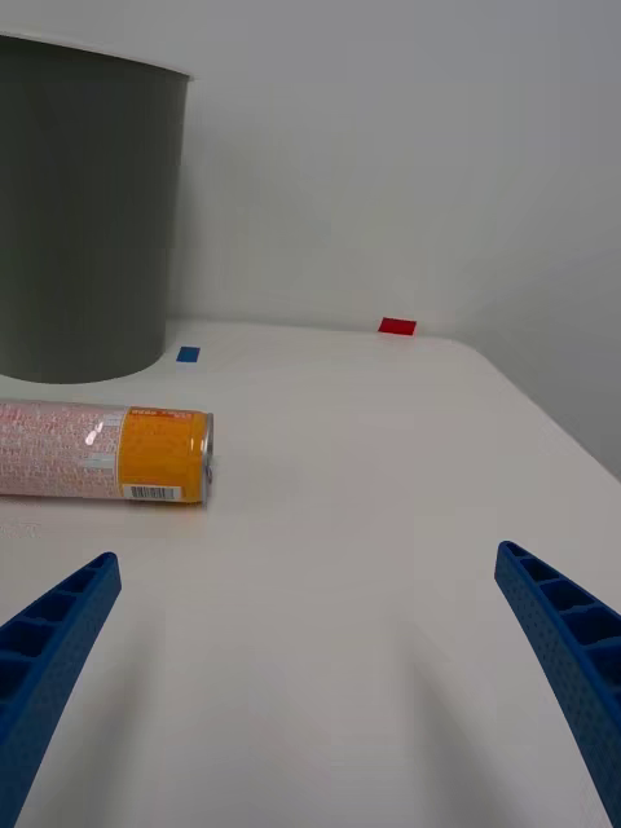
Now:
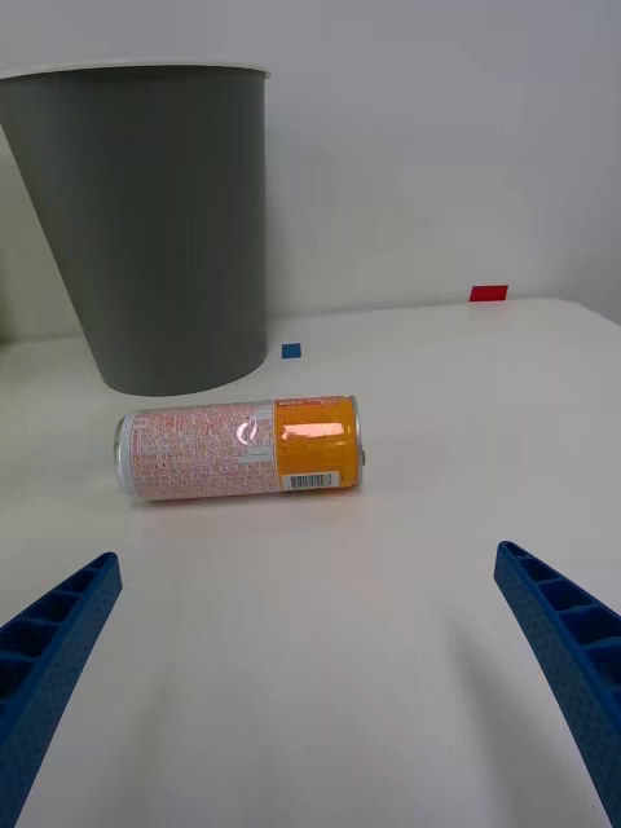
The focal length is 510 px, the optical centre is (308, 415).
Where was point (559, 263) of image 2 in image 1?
[465, 309]
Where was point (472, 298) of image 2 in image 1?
[381, 328]
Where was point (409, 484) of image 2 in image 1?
[256, 507]
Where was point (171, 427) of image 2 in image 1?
[12, 420]
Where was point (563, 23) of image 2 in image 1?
[487, 90]
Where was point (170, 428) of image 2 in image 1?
[10, 422]
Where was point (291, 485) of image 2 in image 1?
[133, 495]
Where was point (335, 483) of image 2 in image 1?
[178, 497]
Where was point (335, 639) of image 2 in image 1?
[128, 659]
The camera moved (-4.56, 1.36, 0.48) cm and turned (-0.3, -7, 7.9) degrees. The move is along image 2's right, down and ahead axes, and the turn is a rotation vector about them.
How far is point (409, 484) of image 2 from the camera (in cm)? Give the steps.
Same point in image 1: (256, 507)
Lens distortion: small
With the camera's turn undone = (256, 507) rotated by (0.3, 7, -7.9) degrees = (331, 506)
Disparity in x = 331 − 409 = -78 px
Pixels from centre = 331 − 308 = 23 px
Depth = (focal length × move right − pixels from centre × move ahead) ÷ disparity = (510 × (-4.56) − 23 × 0.48) ÷ (-78) = (-2325.6 − 11.04) ÷ (-78) = -2336.64 ÷ (-78) = 30.0 cm
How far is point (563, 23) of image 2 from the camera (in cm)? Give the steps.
Same point in image 1: (487, 90)
Lens distortion: small
With the camera's turn undone = (487, 90) rotated by (0.3, 7, -7.9) degrees = (511, 44)
Disparity in x = 511 − 563 = -52 px
Pixels from centre = 511 − 308 = 203 px
Depth = (focal length × move right − pixels from centre × move ahead) ÷ disparity = (510 × (-4.56) − 203 × 0.48) ÷ (-52) = (-2325.6 − 97.44) ÷ (-52) = -2423.04 ÷ (-52) = 46.6 cm
